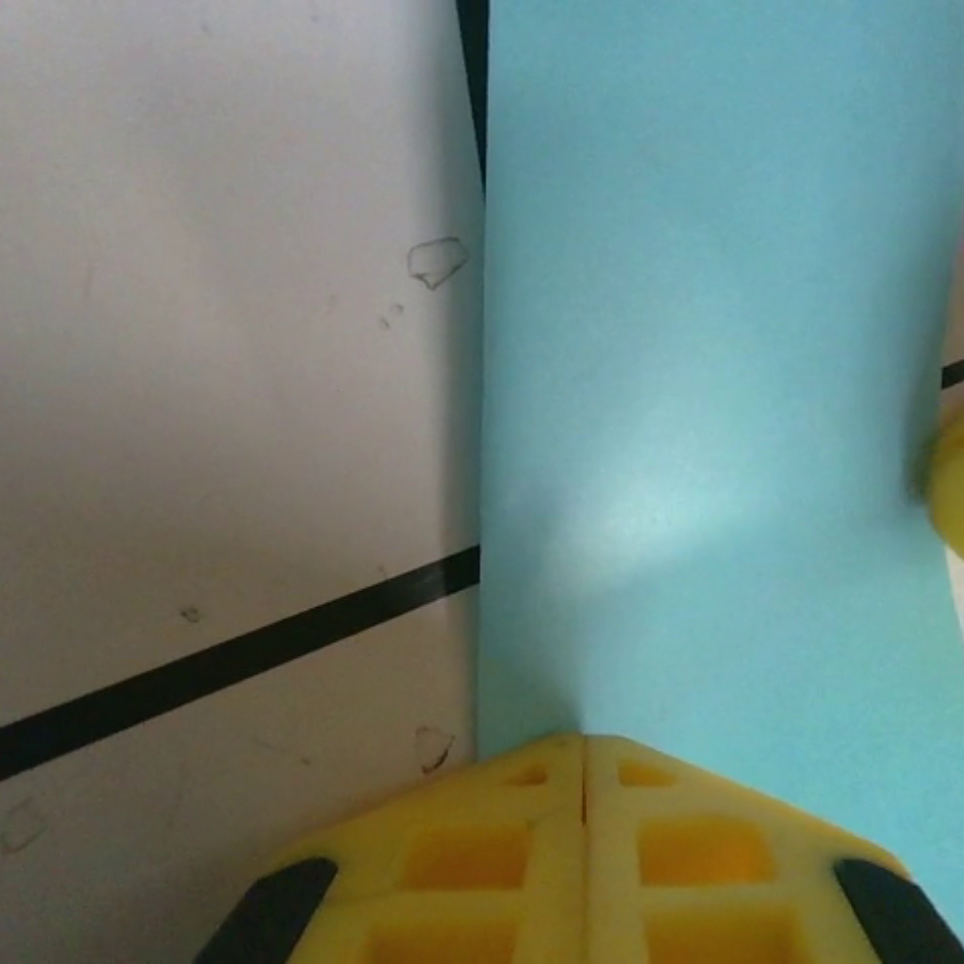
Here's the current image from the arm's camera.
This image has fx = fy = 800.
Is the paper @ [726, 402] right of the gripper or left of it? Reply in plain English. To bring the tool in line with the paper @ [726, 402], nudge it right.
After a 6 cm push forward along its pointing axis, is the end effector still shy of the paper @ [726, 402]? nope
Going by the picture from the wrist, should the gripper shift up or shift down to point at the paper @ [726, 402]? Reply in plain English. In the wrist camera image, pointing straight at the paper @ [726, 402] requires the gripper to move up.
